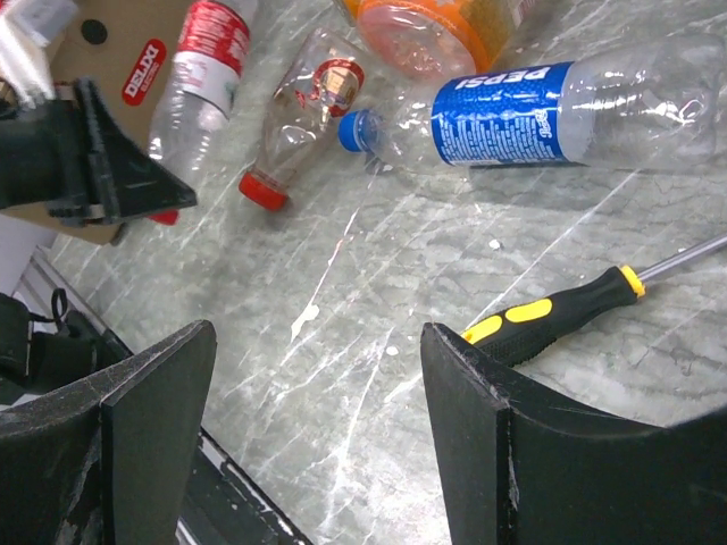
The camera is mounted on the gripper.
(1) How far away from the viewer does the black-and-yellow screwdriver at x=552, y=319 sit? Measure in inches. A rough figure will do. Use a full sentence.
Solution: From the lens, the black-and-yellow screwdriver at x=552, y=319 is about 10 in away.
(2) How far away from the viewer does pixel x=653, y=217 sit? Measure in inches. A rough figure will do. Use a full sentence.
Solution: From the lens, pixel x=653, y=217 is about 11 in away.
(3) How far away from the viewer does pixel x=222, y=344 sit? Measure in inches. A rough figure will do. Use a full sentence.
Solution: From the lens, pixel x=222, y=344 is about 17 in away.
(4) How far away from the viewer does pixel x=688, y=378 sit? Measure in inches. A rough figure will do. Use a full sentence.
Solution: From the lens, pixel x=688, y=378 is about 9 in away.
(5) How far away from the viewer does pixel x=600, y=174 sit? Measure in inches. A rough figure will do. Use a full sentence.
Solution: From the lens, pixel x=600, y=174 is about 11 in away.
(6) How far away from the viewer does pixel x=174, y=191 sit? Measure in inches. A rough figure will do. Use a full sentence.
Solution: From the lens, pixel x=174, y=191 is about 15 in away.
